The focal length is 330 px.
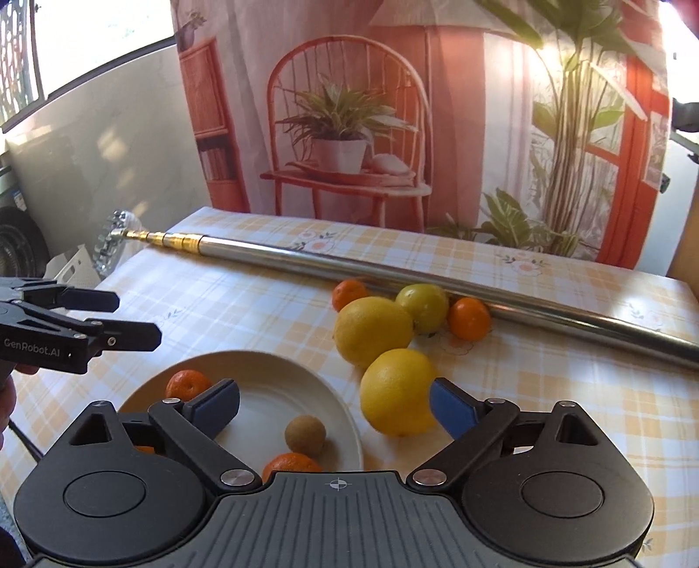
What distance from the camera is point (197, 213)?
1.968 ft

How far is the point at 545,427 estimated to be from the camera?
6.8 centimetres

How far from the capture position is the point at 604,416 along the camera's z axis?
0.183 metres

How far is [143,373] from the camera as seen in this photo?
0.278 m

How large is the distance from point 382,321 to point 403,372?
0.163 ft

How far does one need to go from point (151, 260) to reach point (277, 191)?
1.623 ft

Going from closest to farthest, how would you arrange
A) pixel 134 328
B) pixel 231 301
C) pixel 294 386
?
pixel 134 328 → pixel 294 386 → pixel 231 301

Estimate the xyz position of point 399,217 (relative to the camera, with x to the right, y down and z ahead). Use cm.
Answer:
(15.0, -20.6, 73.5)

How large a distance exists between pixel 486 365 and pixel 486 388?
0.024 m

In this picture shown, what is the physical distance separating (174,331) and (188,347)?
3.7 centimetres

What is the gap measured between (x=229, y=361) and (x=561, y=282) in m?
0.366

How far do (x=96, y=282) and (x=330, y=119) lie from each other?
106.3 centimetres

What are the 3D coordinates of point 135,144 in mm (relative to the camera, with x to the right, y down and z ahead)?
(-775, -625, 980)

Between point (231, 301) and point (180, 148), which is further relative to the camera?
point (180, 148)

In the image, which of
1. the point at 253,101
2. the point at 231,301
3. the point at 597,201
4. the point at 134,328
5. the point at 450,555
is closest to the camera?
the point at 450,555

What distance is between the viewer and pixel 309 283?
360 mm

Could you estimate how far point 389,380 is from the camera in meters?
0.195

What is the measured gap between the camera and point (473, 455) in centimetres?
6.2

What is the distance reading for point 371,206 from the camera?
749 millimetres

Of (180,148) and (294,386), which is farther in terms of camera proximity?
(180,148)

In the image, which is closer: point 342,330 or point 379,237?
point 342,330

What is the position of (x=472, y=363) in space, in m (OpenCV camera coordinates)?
(0.114, 0.048, 0.251)

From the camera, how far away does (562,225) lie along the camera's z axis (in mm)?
526
